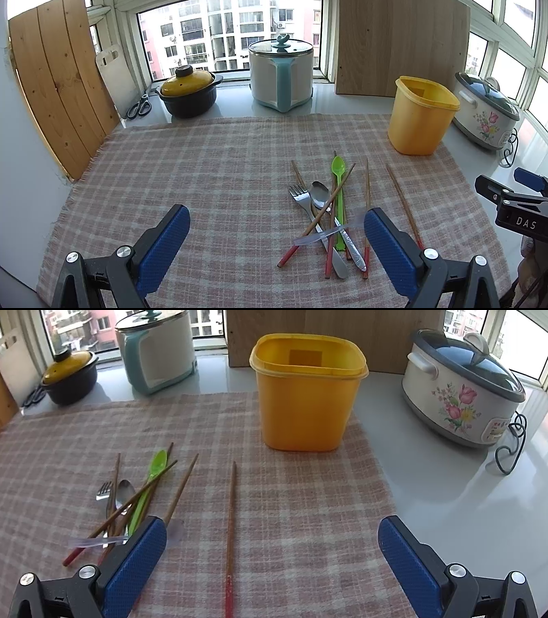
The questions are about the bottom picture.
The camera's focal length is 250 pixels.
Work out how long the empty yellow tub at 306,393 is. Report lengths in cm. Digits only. 17.5
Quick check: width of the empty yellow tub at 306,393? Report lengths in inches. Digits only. 4.8
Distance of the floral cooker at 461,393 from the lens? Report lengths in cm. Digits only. 31.9
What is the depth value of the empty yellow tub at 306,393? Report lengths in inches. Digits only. 11.3
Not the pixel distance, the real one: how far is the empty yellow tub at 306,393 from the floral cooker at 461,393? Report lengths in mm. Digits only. 270
